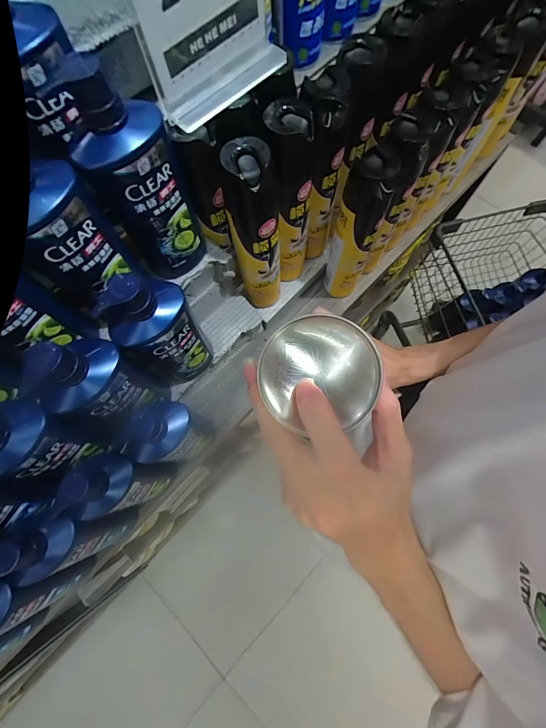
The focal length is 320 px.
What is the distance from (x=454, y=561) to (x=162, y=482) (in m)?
0.409

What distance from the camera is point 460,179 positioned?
0.695 meters

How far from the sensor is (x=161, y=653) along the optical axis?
4.541 feet

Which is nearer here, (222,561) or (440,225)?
(440,225)

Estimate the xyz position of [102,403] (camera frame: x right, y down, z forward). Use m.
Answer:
(-0.182, 0.042, 0.345)

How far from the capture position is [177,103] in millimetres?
331

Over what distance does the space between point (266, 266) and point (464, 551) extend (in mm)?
392

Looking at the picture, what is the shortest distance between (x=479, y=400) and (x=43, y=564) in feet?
1.621

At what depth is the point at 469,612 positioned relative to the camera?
238mm

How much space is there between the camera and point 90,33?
33.5 centimetres

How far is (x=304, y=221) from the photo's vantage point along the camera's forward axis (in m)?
0.465

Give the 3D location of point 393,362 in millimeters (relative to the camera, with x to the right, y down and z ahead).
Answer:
(143, -2, 385)

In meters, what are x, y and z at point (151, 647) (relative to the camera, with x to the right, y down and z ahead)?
(-0.520, 1.212, 1.383)

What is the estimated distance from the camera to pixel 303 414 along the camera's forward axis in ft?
0.539

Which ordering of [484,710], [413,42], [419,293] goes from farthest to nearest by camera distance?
1. [419,293]
2. [413,42]
3. [484,710]

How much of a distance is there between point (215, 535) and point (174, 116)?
1575 mm

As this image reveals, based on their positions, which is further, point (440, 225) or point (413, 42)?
point (440, 225)

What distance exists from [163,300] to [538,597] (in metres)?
0.378

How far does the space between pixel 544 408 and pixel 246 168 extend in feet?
1.088

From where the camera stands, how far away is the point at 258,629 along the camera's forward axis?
131.2 cm

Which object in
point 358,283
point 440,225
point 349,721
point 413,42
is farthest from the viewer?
point 349,721

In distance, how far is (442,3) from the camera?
0.384 meters
